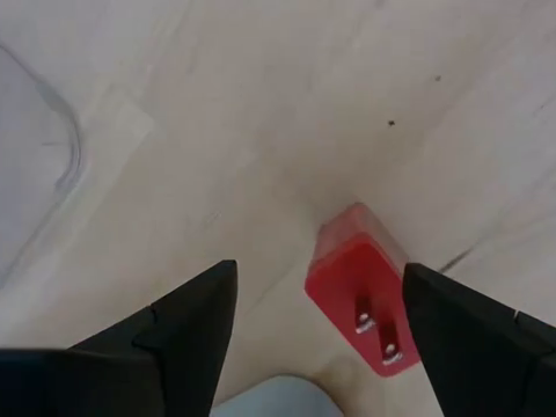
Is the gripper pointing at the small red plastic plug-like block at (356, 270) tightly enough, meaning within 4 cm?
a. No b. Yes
b
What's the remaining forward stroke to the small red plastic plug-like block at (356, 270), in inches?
0.6 in
